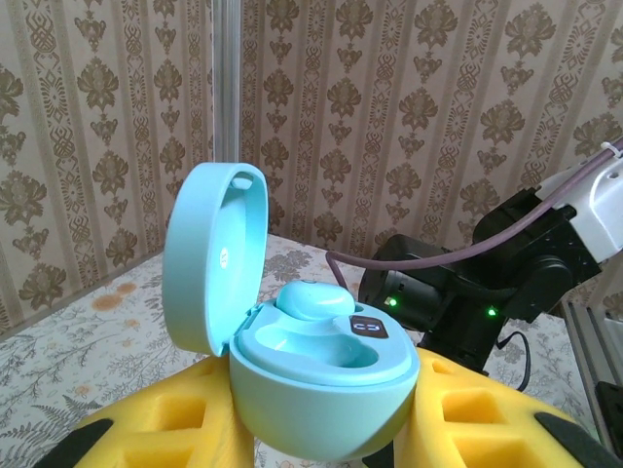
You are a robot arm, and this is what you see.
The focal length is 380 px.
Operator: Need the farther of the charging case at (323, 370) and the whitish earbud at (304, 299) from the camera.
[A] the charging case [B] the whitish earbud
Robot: [B] the whitish earbud
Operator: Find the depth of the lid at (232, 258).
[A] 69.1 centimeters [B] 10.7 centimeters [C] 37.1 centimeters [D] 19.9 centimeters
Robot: [B] 10.7 centimeters
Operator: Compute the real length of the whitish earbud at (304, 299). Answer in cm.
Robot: 2.0 centimeters
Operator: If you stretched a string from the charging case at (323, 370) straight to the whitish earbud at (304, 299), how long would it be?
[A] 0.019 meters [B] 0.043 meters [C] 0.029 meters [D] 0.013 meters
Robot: [C] 0.029 meters
